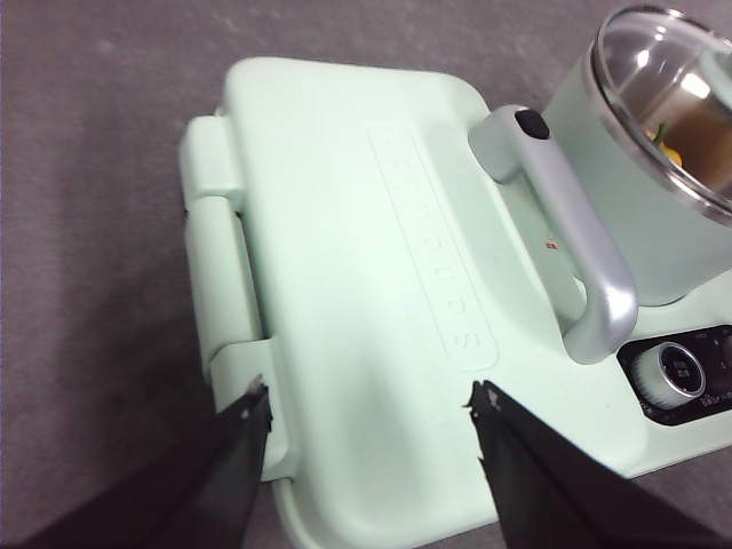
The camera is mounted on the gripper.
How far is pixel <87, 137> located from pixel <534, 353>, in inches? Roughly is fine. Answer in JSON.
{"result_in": 12}
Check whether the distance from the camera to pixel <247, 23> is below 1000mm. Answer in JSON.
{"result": true}
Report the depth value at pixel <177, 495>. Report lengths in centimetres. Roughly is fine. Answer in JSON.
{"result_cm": 8}
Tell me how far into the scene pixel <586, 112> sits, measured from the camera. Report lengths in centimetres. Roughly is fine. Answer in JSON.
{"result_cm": 28}
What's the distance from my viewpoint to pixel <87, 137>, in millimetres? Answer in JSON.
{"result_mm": 333}
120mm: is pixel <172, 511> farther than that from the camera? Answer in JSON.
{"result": false}
